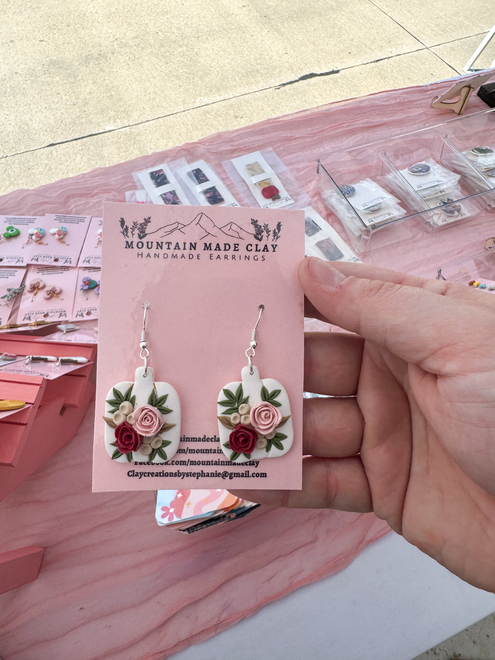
How far back from the white pumpkin clay earring located at (142, 416) is the white packaging backing card located at (205, 185) along the optical axis in metres? Roughly is fine. Digits only.
Answer: 0.21
I want the one farther from the camera, the spot at (442, 505) or the spot at (238, 544).
Answer: spot at (238, 544)
In this picture, how far from the camera is the pink earring display card located at (200, 349) in metres? Roughly is fine. Digits only.
Answer: 0.21
If you measured from the camera, would the spot at (347, 317) or the spot at (475, 257) be closer?
Answer: spot at (347, 317)
Taking depth into account, what's the distance between the pink earring display card located at (200, 349) and the white pumpkin clay earring located at (142, 416) in metres? Roughly is fine. Digits only.
Answer: 0.03
Could you work out the distance between the white packaging backing card located at (205, 185) and the spot at (475, 257) in metres? Roughly is fine. Digits only.
Answer: 0.18
